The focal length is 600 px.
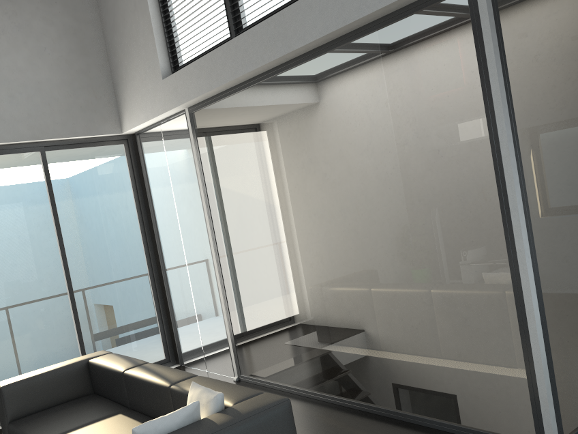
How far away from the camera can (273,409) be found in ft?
10.1

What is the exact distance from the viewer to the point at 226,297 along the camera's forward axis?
231 inches

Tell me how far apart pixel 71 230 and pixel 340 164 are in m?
3.46

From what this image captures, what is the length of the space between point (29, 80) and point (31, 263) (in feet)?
6.07

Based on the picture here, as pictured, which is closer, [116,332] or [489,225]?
[489,225]

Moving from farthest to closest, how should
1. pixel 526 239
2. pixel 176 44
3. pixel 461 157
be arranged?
1. pixel 176 44
2. pixel 461 157
3. pixel 526 239

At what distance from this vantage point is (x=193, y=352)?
6640 millimetres

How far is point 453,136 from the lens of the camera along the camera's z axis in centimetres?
353

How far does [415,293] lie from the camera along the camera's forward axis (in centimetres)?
396

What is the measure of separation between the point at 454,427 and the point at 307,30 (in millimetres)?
2805

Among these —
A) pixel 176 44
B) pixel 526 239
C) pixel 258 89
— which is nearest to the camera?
pixel 526 239

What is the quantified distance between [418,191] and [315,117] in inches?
41.4

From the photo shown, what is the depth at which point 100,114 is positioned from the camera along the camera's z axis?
6611 mm

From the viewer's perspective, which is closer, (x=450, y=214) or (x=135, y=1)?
(x=450, y=214)

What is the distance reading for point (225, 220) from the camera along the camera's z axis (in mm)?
5653

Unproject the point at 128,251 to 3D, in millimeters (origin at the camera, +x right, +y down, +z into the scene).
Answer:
(-1802, 388, 6806)

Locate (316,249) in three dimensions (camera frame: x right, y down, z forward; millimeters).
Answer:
(214, 251, 4676)

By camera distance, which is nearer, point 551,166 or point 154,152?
point 551,166

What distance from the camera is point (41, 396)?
4753mm

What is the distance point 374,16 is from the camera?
12.3 ft

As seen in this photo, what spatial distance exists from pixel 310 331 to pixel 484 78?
250 cm

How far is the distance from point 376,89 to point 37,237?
401 cm

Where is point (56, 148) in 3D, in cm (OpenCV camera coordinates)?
(-245, -72, 642)
